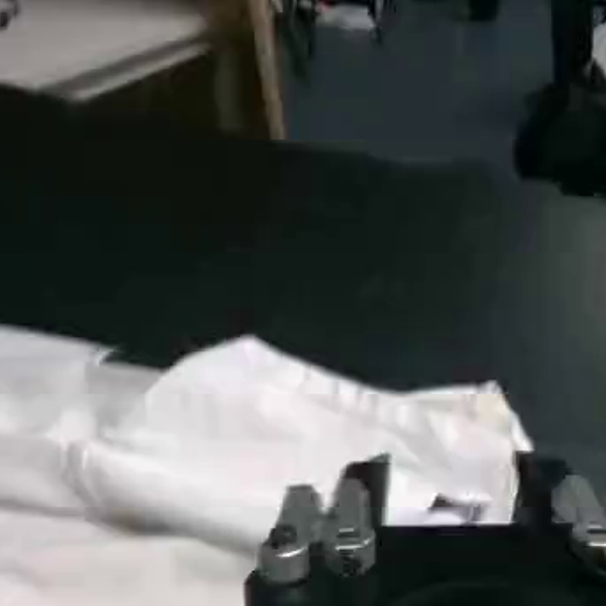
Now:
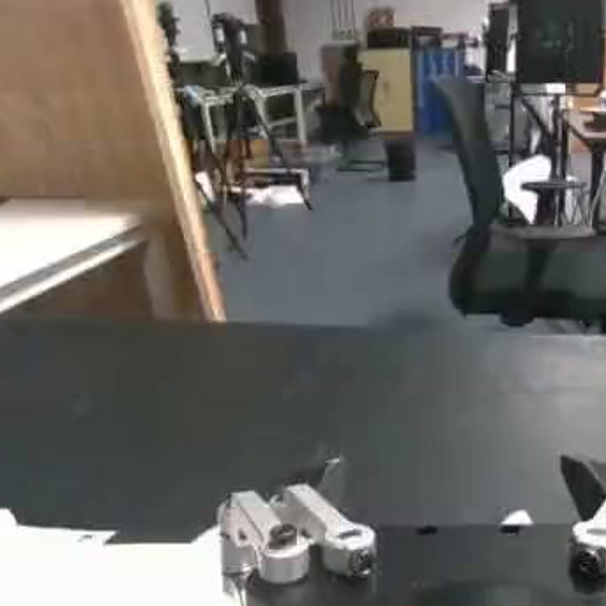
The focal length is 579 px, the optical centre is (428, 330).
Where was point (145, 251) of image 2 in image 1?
[216, 59]
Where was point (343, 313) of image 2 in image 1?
[401, 157]
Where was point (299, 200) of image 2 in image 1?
[370, 26]
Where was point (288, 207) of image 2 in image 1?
[358, 32]
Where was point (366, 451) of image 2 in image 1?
[422, 284]
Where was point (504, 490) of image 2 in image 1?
[543, 339]
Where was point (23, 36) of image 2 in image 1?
out of view
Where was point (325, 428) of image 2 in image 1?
[387, 258]
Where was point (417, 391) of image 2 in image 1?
[476, 238]
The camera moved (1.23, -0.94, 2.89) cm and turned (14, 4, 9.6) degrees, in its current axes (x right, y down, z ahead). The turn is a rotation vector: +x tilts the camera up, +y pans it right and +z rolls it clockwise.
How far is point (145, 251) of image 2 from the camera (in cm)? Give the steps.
Match in image 1: (216, 59)
Lens distortion: small
With the camera's turn undone = (216, 59) rotated by (-14, -4, -9.6) degrees = (157, 250)
Parallax in x = 157 - 145 = 12 px
Pixels from centre = 157 - 428 = -271 px
Depth = (focal length × move right - pixels from centre × move ahead) / parallax = (579 × 1.23 - (-271) × 2.89) / 12 = (712.17 - (-783.19)) / 12 = 1495.36 / 12 = 124.6 cm
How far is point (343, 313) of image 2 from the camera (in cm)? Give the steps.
Match in image 1: (401, 157)
Lens distortion: small
With the camera's turn undone = (401, 157) rotated by (-14, -4, -9.6) degrees = (346, 312)
Parallax in x = 346 - 343 = 3 px, too small to triangulate
Estimated depth ≈ 270.1 cm
